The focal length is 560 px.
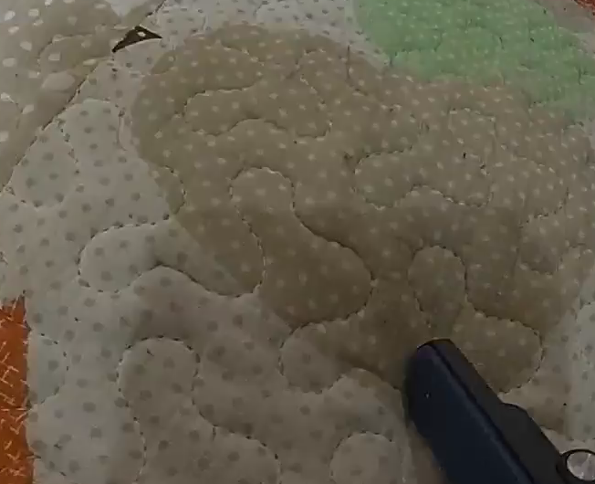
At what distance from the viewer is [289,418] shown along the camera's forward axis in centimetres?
10.2

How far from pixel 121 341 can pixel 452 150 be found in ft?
0.31

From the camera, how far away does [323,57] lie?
0.503 ft

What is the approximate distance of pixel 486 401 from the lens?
92mm

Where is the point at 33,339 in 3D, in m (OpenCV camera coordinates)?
(-0.049, 0.020, 0.098)

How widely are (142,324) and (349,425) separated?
0.145 ft

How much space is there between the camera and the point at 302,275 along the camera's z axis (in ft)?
0.39

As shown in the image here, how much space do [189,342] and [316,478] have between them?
3.6 cm

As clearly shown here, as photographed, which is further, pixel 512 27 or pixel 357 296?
pixel 512 27

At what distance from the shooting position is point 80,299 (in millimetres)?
105

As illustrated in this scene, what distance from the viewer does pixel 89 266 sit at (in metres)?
0.11

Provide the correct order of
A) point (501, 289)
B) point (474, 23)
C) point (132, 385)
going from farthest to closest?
1. point (474, 23)
2. point (501, 289)
3. point (132, 385)

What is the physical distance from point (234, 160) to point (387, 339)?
5.3 cm

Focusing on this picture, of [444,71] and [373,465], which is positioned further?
[444,71]

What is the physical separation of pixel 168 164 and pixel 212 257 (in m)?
0.03

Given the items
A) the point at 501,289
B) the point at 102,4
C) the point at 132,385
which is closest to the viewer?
the point at 132,385

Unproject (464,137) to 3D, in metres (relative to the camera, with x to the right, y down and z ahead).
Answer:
(0.046, -0.027, 0.147)

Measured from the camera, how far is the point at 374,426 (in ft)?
0.34

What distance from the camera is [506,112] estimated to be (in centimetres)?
15.7

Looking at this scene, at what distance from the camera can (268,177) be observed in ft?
0.42

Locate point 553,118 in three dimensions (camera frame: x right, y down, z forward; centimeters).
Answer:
(8.2, -3.5, 16.0)

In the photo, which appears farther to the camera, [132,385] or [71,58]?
[71,58]

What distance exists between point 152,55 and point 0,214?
61 millimetres
